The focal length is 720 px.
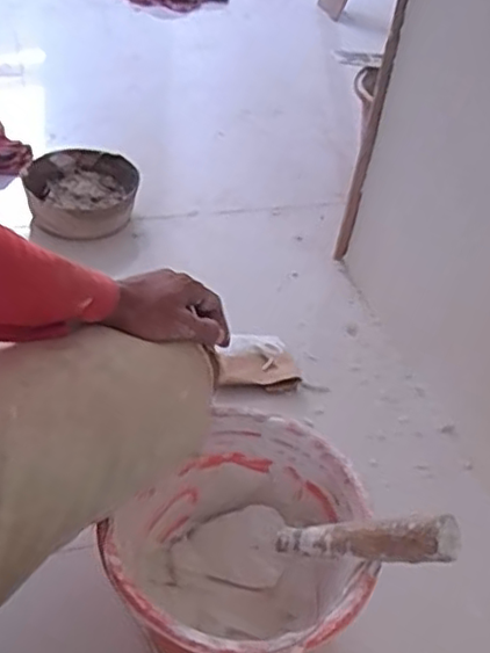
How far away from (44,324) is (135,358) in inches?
3.23

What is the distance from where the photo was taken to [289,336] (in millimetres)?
1086

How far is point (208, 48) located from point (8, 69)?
62.2 cm

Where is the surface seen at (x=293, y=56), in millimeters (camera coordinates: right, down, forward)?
(127, -715, 1894)

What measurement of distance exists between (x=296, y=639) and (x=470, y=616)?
0.294m

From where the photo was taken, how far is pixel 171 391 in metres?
0.635

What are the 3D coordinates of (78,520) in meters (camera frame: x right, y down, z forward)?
(-0.134, 0.156, 0.577)

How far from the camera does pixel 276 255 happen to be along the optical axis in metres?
1.223

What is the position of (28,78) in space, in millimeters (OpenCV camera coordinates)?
(-647, -741, 2123)

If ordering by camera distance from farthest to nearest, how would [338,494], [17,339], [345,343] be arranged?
[345,343] > [338,494] > [17,339]

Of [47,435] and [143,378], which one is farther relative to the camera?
[143,378]

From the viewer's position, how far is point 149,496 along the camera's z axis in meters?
0.701

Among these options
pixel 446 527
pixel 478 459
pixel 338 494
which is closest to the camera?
pixel 446 527

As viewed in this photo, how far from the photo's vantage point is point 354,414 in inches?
37.64

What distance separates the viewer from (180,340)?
651 mm

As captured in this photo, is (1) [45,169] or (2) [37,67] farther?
(2) [37,67]

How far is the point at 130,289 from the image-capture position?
0.634 meters

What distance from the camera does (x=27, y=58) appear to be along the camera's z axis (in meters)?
2.120

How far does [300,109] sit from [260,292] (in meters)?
0.740

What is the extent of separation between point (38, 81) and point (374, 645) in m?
1.882

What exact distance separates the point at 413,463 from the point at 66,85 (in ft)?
5.350

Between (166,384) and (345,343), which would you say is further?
(345,343)

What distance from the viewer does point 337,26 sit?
2.163 m
